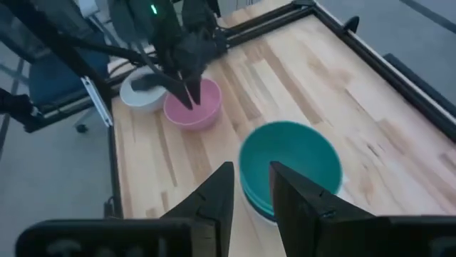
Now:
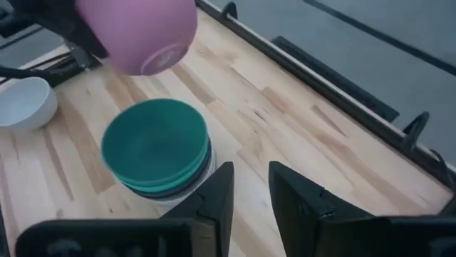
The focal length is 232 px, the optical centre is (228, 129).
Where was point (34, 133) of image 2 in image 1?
[148, 115]
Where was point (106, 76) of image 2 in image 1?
[213, 70]
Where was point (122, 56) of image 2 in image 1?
moved
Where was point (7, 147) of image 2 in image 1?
[126, 122]
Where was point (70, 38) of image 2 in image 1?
moved
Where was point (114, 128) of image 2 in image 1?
[247, 143]
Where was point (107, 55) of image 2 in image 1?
moved
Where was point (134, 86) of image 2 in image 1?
[241, 89]
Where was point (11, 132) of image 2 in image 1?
[130, 109]
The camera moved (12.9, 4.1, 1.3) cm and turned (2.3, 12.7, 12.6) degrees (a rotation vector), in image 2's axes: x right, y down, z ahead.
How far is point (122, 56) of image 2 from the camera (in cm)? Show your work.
In image 1: it moved, so can't triangulate
Estimated depth: about 24.2 cm
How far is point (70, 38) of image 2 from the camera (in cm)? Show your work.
In image 1: it moved, so can't triangulate
Estimated depth: about 23.3 cm
